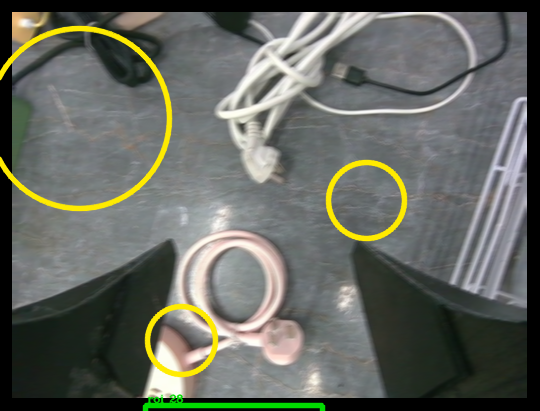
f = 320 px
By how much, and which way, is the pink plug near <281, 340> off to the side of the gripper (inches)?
Right 0.5 inches.
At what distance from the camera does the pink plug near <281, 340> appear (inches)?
10.7 inches.
